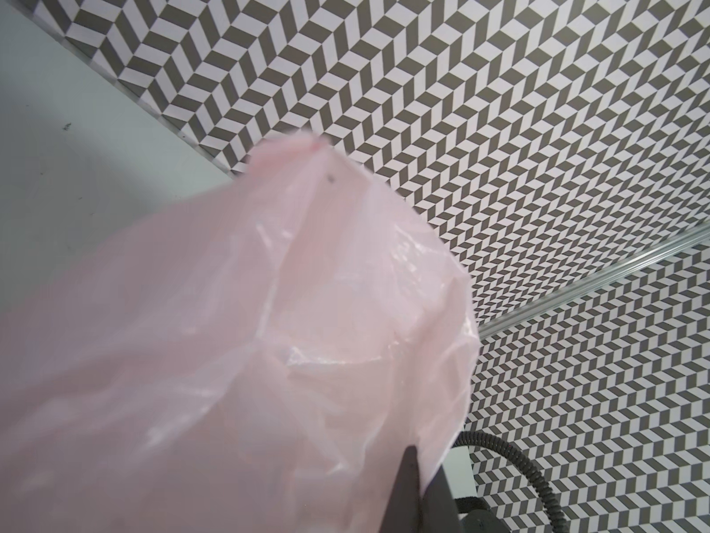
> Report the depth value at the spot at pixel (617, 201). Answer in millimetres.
About 559 mm
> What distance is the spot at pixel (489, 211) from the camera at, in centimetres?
About 59.8 cm
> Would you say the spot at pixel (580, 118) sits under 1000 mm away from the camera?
Yes
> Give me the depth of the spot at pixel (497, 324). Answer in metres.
About 0.874 m
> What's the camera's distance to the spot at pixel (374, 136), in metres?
About 0.501 m
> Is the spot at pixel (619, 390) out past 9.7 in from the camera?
Yes
